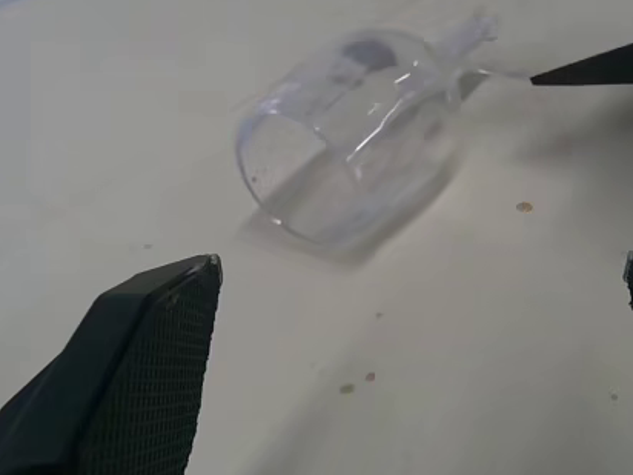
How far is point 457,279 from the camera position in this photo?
21.6 cm

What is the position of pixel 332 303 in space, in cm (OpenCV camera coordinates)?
(0.6, 2.3, 21.7)

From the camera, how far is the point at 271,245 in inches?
9.80

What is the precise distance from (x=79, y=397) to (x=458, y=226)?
19.1 centimetres

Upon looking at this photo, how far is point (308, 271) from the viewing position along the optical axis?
9.15 inches

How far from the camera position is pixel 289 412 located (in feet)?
0.612

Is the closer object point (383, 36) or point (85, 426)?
point (85, 426)

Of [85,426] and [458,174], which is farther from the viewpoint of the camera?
[458,174]

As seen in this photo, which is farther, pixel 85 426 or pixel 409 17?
pixel 409 17

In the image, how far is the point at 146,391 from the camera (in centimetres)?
7.5

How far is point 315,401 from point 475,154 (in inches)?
5.64

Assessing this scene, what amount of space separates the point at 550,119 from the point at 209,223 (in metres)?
0.170

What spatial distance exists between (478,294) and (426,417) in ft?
0.170

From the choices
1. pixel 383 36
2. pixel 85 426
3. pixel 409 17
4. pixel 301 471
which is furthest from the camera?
pixel 409 17

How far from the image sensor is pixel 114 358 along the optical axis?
0.226 feet

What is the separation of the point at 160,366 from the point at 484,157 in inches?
8.67

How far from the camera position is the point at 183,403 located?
8.7 centimetres

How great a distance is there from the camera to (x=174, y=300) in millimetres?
85

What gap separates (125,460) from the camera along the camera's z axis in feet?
0.228

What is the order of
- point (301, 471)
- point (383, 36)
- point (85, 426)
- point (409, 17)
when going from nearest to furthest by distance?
point (85, 426) < point (301, 471) < point (383, 36) < point (409, 17)

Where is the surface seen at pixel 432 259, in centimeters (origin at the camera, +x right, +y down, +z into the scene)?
(4.4, 0.8, 22.5)

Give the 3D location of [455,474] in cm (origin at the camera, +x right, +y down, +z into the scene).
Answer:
(3.7, 6.3, 15.9)

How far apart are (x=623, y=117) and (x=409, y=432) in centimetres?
19.6
